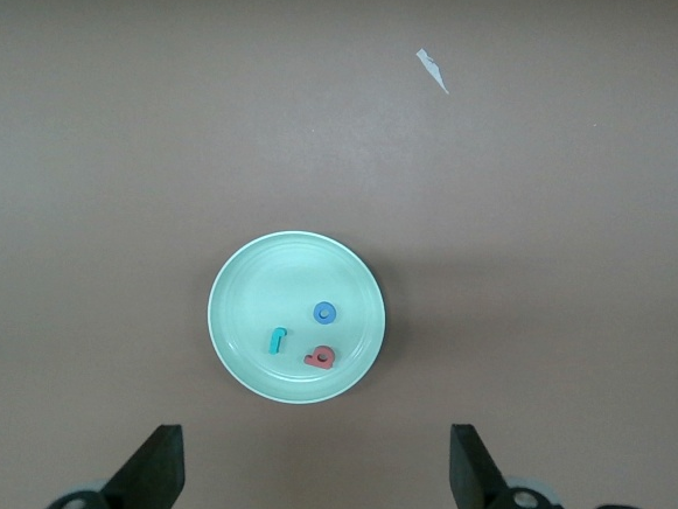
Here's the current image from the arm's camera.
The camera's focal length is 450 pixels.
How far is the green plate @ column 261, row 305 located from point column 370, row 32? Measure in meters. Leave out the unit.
0.320
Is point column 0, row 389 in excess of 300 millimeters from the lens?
Yes.
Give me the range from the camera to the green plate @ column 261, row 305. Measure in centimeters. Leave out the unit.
52.1
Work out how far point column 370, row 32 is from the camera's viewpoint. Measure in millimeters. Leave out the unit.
478
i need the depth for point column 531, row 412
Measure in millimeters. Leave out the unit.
524
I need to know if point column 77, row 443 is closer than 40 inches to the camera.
Yes.
